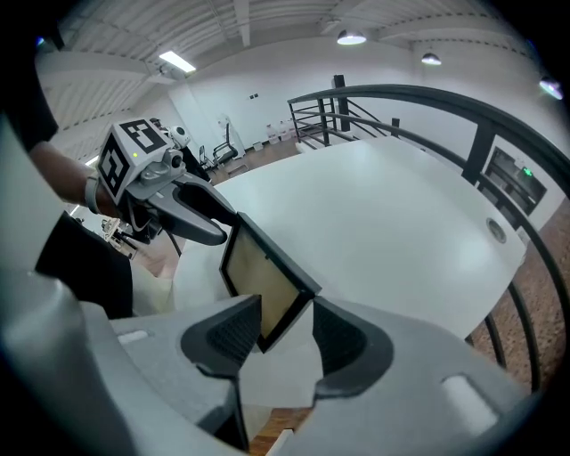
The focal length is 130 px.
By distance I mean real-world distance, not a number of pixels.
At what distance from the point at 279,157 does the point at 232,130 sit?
162.5 centimetres

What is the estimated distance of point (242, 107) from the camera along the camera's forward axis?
8.481 feet

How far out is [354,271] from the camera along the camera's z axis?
0.542 feet

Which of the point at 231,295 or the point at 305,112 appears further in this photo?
the point at 305,112

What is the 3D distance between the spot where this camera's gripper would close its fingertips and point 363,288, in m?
0.12

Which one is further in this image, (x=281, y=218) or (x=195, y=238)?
(x=281, y=218)

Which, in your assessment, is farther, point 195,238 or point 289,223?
point 289,223

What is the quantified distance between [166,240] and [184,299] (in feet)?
8.17

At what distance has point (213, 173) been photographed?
3.19 metres

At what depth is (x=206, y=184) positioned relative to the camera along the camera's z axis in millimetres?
190

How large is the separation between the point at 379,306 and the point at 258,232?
170 mm

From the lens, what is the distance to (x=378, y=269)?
0.15 m

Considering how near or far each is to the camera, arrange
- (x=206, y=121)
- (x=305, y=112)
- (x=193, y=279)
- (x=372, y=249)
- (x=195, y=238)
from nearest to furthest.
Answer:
(x=195, y=238) → (x=372, y=249) → (x=193, y=279) → (x=305, y=112) → (x=206, y=121)

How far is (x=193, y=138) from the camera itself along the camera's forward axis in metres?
2.73

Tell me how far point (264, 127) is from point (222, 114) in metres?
1.16

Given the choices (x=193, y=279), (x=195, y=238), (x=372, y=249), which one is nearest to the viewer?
(x=195, y=238)

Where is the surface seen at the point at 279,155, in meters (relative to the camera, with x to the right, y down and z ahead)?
(-0.132, -1.615, 2.687)

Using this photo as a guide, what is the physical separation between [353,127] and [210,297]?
374.4cm

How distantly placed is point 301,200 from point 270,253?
184mm

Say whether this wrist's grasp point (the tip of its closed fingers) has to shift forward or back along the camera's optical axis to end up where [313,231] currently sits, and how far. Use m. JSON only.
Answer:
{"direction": "forward", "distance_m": 0.120}

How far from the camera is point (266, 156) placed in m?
2.84

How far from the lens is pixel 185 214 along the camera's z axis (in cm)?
13.1

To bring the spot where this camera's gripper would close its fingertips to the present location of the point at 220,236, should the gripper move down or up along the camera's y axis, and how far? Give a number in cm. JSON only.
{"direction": "up", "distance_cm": 4.5}

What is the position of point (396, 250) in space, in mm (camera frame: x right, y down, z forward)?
(162, 30, 161)

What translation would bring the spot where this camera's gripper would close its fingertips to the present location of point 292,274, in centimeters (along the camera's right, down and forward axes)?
(1.3, -1.3, 0.9)

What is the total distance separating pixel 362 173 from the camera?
0.964 feet

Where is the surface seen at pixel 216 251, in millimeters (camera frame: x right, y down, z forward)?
(-142, 45, 259)
